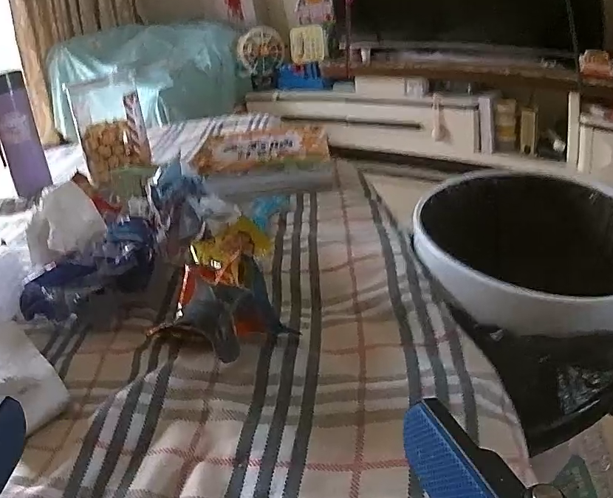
For point column 224, row 164 and point column 417, row 60, whose distance to the camera is larger? Return JSON.
Answer:
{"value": "point column 417, row 60"}
Point column 473, row 224 closer than point column 221, row 26? Return JSON.
Answer:
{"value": true}
I'd like the distance from the camera to point column 151, row 3. (in m) Return JSON.
Answer:
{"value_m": 2.63}
What depth would a depth sensor at the camera report for point column 17, row 20? (in m) Return JSON.
Answer:
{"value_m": 1.98}
distance from camera to point column 372, row 142? (in m) Return JSON.
Answer:
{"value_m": 1.91}
Could you work out the distance between point column 17, row 20 and point column 224, row 164? (in m) Return JSON.
Answer:
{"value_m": 2.46}
